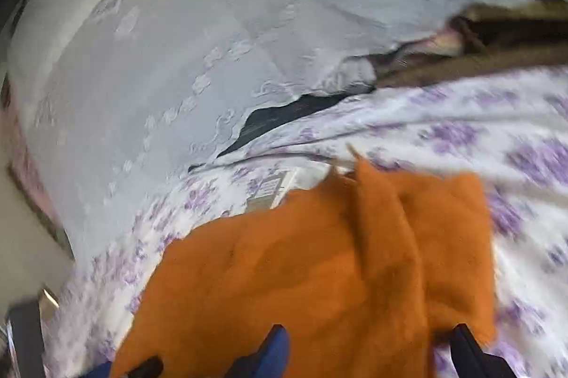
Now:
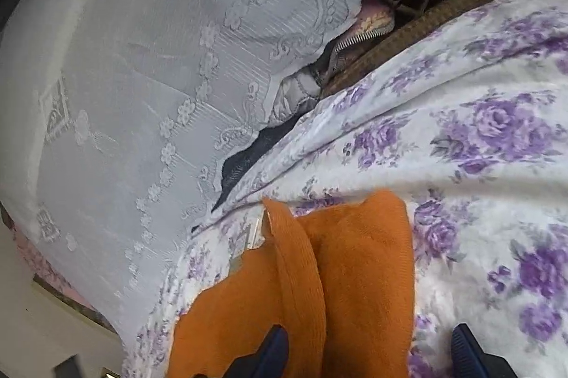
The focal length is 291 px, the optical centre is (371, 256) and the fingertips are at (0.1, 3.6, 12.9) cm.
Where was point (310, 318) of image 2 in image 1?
[403, 254]
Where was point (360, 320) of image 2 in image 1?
[456, 263]
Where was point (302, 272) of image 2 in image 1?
[394, 217]
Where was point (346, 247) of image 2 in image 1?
[439, 208]
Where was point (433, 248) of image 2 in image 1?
[500, 225]
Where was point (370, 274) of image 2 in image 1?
[465, 231]
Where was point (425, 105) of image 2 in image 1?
[502, 125]
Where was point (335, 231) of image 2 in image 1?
[424, 193]
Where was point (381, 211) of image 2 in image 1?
[473, 189]
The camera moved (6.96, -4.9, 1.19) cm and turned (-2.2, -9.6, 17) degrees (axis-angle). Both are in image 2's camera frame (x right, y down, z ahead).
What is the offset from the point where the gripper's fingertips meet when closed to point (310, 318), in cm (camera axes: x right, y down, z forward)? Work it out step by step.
In image 1: (403, 254)
Lens distortion: small
Without the rotation = (403, 254) rotated by (2.2, 9.6, -17) degrees = (449, 226)
Shift in x = 449 - 310 = 139 px
Pixels from centre = 449 - 371 = 78 px
Depth = (focal length * move right - pixels from centre * move ahead) / shift = (291 * 6.96 - 78 * 1.19) / 139 = (2025.36 - 92.82) / 139 = 1932.54 / 139 = 13.9 cm
Right of the camera = (x - centre x) * depth / focal length = (310 - 371) * 13.9 / 291 = -2.9 cm
Down from the camera = (y - centre y) * depth / focal length = (318 - 256) * 13.9 / 291 = 3.0 cm
Offset = (right, down, depth) - fingertips = (-2.9, 3.0, 13.9) - (0.1, 3.6, 12.9) = (-3.0, -0.6, 1.0) cm
Is that point where the fingertips would close? maybe
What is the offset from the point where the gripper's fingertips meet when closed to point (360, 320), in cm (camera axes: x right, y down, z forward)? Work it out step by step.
In image 1: (456, 263)
Lens distortion: small
Without the rotation = (456, 263) rotated by (2.2, 9.6, -17) degrees = (508, 218)
Shift in x = 508 - 360 = 148 px
Pixels from centre = 508 - 371 = 137 px
Depth = (focal length * move right - pixels from centre * move ahead) / shift = (291 * 6.96 - 137 * 1.19) / 148 = (2025.36 - 163.03) / 148 = 1862.33 / 148 = 12.6 cm
Right of the camera = (x - centre x) * depth / focal length = (360 - 371) * 12.6 / 291 = -0.5 cm
Down from the camera = (y - centre y) * depth / focal length = (320 - 256) * 12.6 / 291 = 2.8 cm
Offset = (right, down, depth) - fingertips = (-0.5, 2.8, 12.6) - (0.1, 3.6, 12.9) = (-0.6, -0.8, -0.3) cm
Is that point where the fingertips would close? yes
